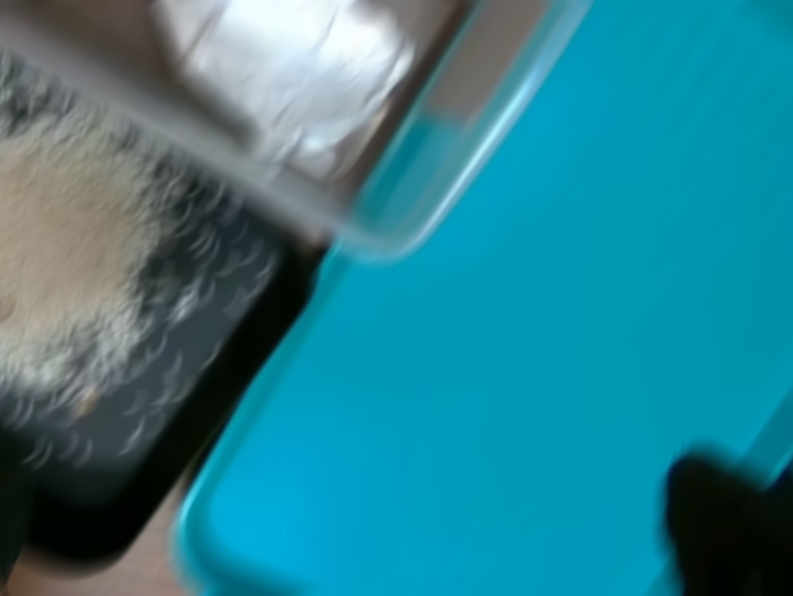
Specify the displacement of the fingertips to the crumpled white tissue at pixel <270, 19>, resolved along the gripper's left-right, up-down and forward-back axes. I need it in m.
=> left: 0.029, up: 0.036, forward: 0.189
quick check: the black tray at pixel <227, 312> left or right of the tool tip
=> left
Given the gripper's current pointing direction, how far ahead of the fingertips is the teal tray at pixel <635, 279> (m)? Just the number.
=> 0.243
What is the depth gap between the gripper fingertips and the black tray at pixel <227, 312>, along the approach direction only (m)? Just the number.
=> 0.203
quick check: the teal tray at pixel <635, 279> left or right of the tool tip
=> right
